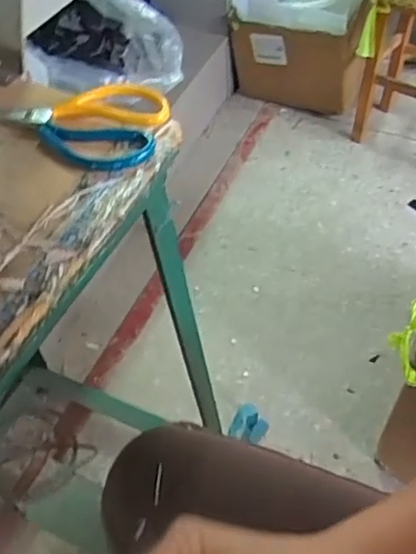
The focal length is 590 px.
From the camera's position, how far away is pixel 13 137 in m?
0.524

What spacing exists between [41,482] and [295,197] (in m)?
0.953

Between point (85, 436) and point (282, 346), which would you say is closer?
point (85, 436)

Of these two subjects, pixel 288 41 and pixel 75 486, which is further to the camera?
pixel 288 41

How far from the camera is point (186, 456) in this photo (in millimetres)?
572

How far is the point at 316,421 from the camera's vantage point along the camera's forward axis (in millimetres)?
1186

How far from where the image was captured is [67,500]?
99.7 cm

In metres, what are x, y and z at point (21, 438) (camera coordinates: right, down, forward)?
(-0.355, 0.305, 1.190)

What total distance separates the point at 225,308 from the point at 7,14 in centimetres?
90.2

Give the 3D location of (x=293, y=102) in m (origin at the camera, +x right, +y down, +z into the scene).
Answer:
(0.280, -0.568, 1.856)

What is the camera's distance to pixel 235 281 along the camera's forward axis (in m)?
1.423

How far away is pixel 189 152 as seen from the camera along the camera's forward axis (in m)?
1.861

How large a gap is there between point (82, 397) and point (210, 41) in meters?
1.121

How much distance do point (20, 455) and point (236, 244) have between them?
676mm

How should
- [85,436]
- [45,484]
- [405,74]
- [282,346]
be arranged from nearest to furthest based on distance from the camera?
1. [45,484]
2. [85,436]
3. [282,346]
4. [405,74]

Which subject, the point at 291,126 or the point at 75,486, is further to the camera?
the point at 291,126

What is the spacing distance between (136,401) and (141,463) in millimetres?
655

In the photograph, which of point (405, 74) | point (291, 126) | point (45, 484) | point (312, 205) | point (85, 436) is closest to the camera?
point (45, 484)

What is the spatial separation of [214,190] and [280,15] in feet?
1.674

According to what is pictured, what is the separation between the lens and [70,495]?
3.290 ft

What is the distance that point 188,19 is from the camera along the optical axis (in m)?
1.634

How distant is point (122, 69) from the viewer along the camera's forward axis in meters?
1.215

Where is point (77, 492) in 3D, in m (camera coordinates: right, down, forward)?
(-0.209, 0.345, 1.009)
